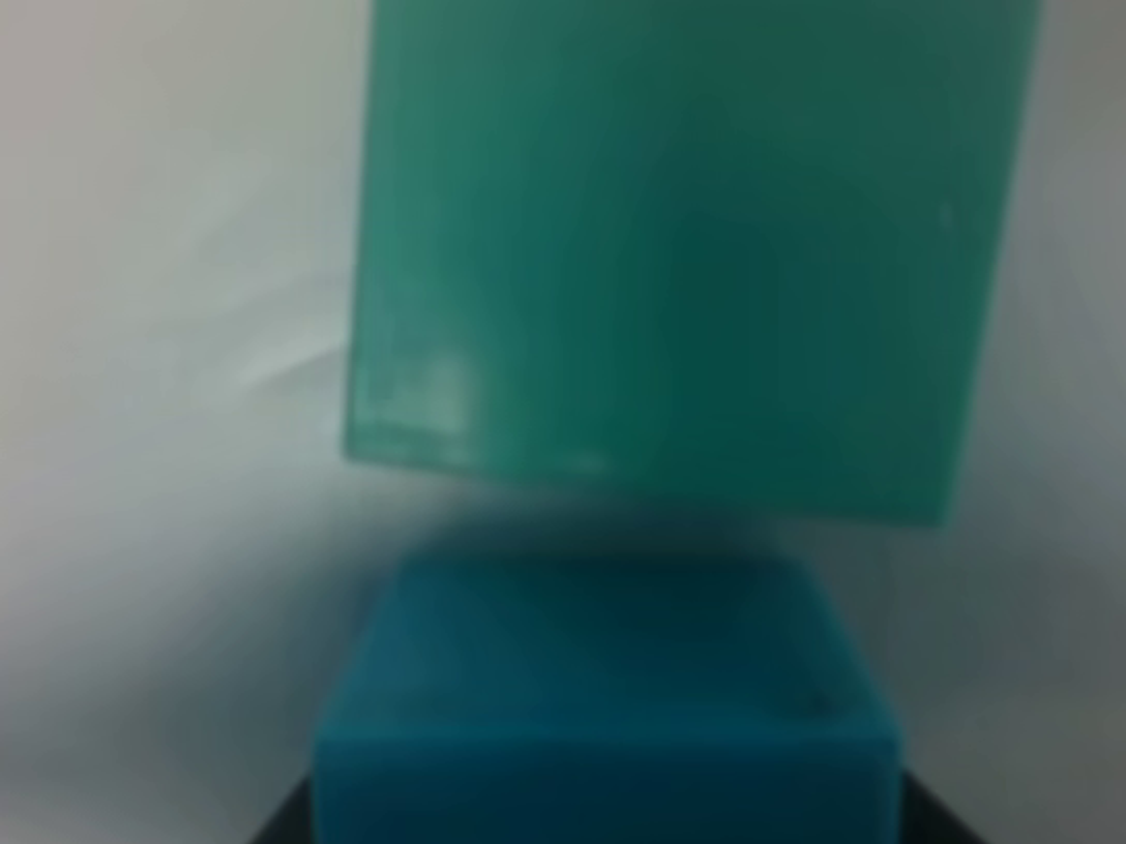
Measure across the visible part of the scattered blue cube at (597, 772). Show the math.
Physical span ≈ 4.6 cm
Endpoints: (313, 772), (899, 772)
Span in the image = 899 - 313 = 586 px
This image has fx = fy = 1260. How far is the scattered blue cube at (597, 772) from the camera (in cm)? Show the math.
Depth = focal length * physical span / span in the image = 1260 * 4.6 / 586 = 9.9 cm
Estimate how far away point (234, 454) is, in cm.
13.0
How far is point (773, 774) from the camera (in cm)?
9.9
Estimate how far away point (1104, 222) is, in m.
0.123
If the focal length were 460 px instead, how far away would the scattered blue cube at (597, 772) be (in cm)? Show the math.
Depth = focal length * physical span / span in the image = 460 * 4.6 / 586 = 3.6 cm
